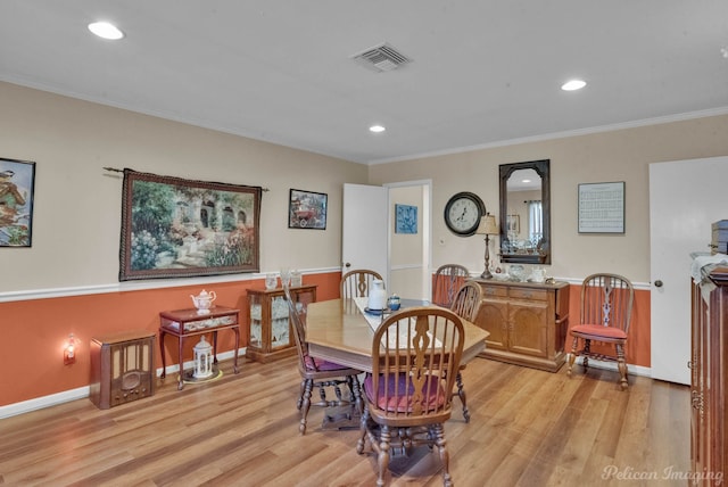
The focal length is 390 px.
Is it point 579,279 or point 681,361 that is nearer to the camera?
point 681,361

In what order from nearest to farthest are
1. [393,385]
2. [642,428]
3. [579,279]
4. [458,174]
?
[393,385]
[642,428]
[579,279]
[458,174]

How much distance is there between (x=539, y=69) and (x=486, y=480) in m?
2.50

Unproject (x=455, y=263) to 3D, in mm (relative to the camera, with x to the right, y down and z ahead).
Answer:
(1133, 246, 4789)

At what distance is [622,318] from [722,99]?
199 centimetres

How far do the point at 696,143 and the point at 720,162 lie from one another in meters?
0.30

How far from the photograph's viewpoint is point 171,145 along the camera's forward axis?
356 cm

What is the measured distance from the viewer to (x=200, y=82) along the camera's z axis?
2789 millimetres

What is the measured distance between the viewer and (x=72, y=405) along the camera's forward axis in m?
2.91

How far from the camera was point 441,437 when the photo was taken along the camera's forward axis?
1985 mm

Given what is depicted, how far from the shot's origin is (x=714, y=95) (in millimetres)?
2969

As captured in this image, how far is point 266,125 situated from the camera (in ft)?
12.7

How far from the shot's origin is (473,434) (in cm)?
254

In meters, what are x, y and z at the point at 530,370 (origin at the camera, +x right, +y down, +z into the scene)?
(1.61, 1.23, 3.75)

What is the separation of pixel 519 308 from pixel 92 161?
403cm

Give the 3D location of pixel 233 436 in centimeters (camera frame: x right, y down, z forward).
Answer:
(-84, 124, 249)

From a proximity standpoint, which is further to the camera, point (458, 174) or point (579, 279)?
point (458, 174)

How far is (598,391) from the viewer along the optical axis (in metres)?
3.23

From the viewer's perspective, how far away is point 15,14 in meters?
1.95

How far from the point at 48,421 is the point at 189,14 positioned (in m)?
2.80

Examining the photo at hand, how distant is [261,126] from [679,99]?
3637 mm

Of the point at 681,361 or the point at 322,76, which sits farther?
the point at 681,361

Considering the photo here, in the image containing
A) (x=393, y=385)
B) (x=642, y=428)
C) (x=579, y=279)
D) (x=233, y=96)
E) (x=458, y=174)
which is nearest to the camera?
(x=393, y=385)
